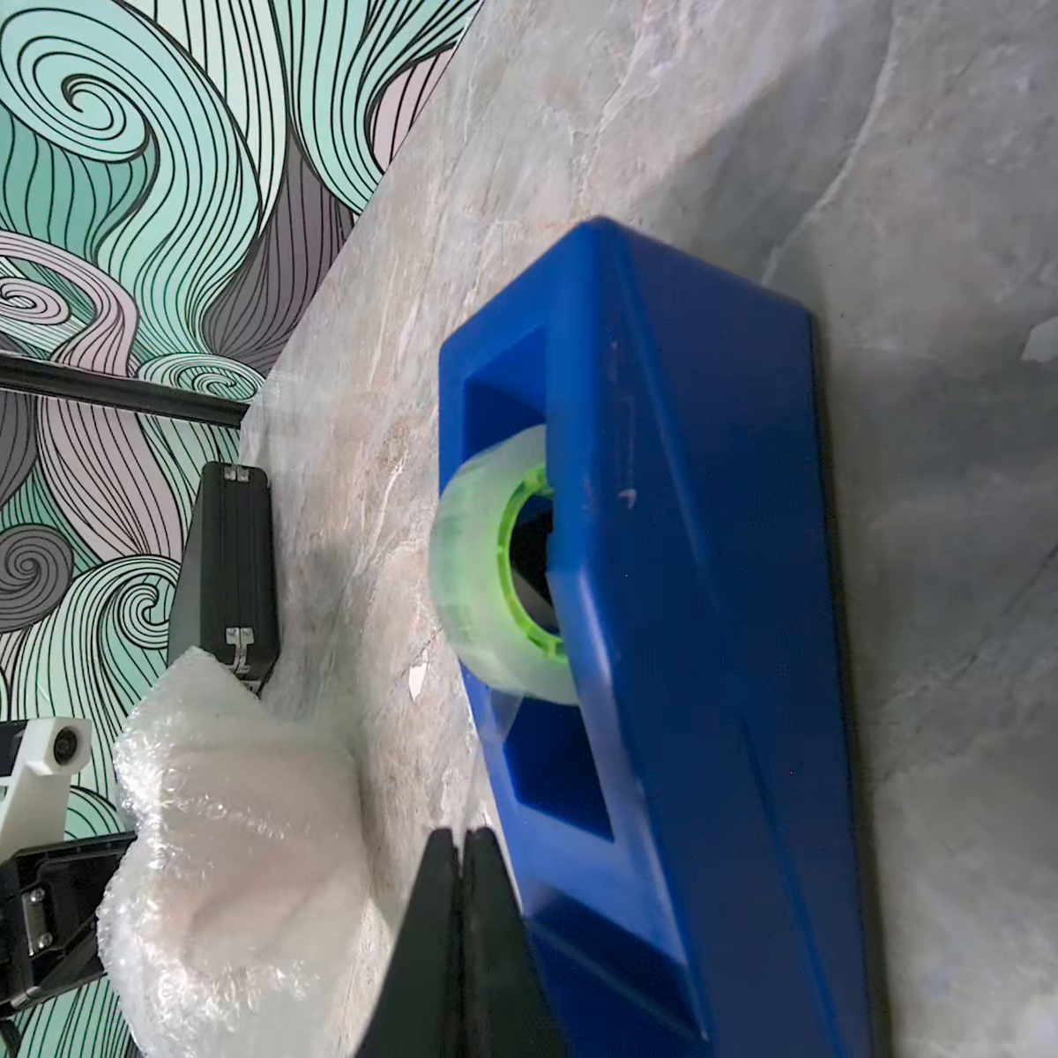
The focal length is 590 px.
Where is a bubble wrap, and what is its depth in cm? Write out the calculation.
Location: (228, 916)
Edges: (129, 849), (365, 871)
Size in pixels = √((365 − 129)² + (871 − 849)²) = 237 px
Actual size ≈ 11.4 cm
Distance = focal length × actual size / size in pixels = 590 × 11.4 / 237 = 28.4 cm
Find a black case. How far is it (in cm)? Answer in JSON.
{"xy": [222, 619], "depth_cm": 51.3}
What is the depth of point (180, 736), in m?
0.304
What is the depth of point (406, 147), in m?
0.376
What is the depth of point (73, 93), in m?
0.414
